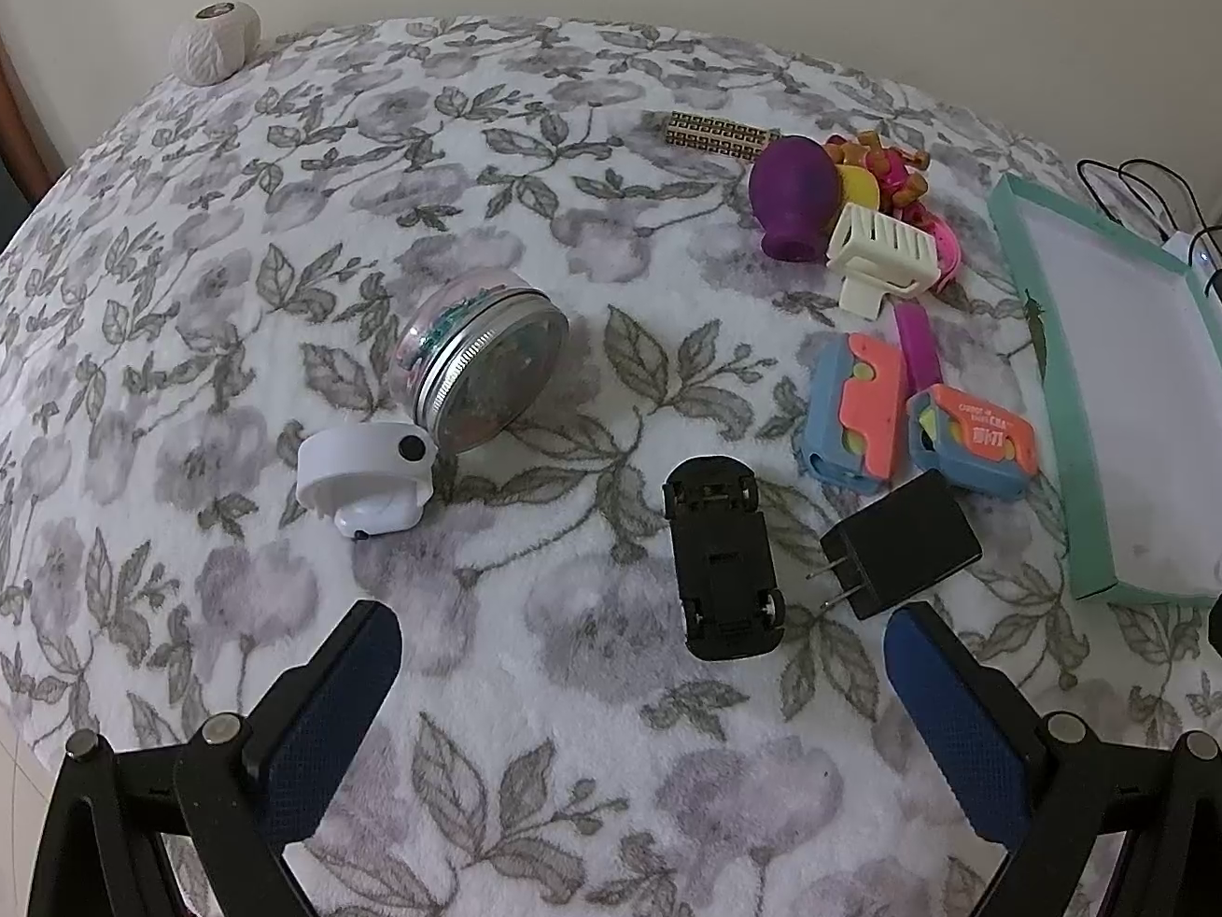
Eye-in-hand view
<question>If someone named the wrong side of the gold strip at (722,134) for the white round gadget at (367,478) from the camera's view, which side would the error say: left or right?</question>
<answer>Right</answer>
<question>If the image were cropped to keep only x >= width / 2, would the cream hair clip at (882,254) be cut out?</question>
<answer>No</answer>
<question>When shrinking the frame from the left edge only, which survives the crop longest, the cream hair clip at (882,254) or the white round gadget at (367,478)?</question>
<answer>The cream hair clip</answer>
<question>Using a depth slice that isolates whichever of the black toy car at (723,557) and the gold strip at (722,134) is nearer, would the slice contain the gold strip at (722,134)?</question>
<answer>No</answer>
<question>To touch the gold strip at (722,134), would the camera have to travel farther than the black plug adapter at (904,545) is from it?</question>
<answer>Yes</answer>
